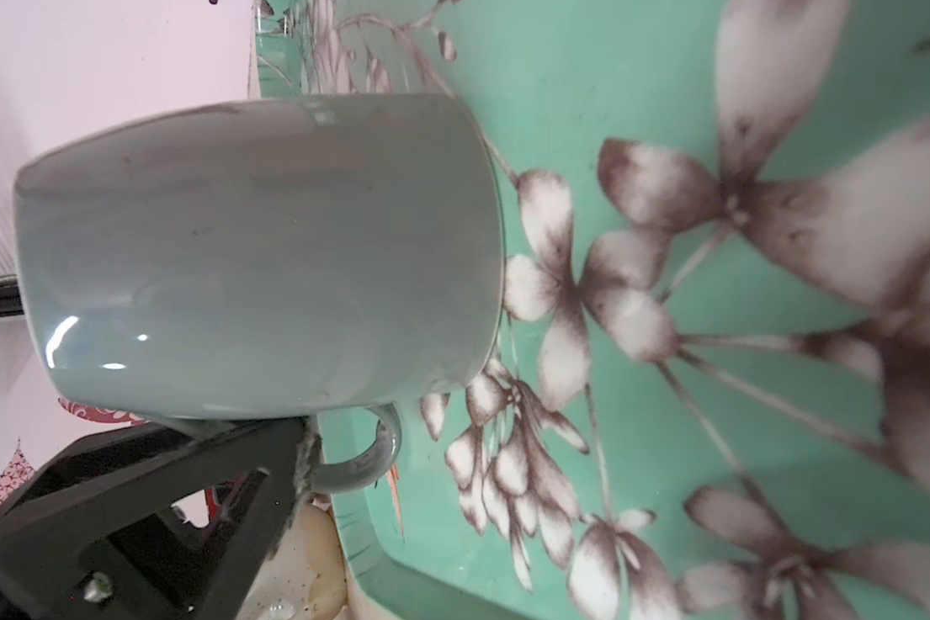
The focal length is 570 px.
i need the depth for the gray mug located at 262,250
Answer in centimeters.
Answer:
around 12.5 centimeters
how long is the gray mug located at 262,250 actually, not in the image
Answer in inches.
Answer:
around 4.2 inches
